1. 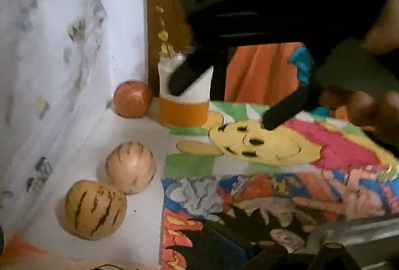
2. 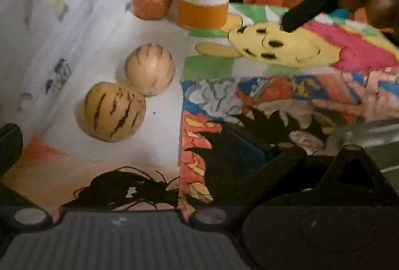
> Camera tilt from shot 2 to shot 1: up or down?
up
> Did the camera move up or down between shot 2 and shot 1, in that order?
up
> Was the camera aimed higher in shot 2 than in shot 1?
no
